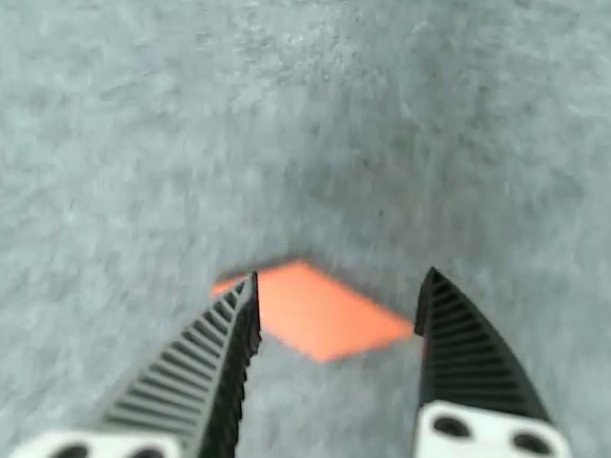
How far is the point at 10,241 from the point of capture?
172 mm

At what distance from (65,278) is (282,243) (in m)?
0.084

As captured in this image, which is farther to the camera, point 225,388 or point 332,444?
point 332,444

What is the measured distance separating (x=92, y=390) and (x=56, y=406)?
1.6cm

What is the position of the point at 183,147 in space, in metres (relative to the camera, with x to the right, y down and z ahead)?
(-0.048, -0.032, 0.178)

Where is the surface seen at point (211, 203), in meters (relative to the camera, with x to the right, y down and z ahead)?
(-0.037, -0.010, 0.177)

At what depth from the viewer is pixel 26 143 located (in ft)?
0.570

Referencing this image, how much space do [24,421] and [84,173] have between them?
3.89 inches

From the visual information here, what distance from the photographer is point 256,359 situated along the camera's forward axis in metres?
0.173

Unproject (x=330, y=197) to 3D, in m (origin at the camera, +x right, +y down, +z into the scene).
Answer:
(0.010, -0.013, 0.182)

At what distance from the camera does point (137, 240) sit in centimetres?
17.3

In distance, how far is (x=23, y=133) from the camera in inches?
6.85

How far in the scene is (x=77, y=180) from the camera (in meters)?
0.174

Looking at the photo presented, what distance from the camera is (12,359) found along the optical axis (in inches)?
6.84

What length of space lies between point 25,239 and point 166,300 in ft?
0.191

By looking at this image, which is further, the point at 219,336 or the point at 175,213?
the point at 175,213

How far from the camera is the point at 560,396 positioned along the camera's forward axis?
0.182m

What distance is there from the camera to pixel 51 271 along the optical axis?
172mm

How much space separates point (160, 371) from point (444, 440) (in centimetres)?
5.5

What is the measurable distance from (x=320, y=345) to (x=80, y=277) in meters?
0.095

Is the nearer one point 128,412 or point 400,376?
point 128,412
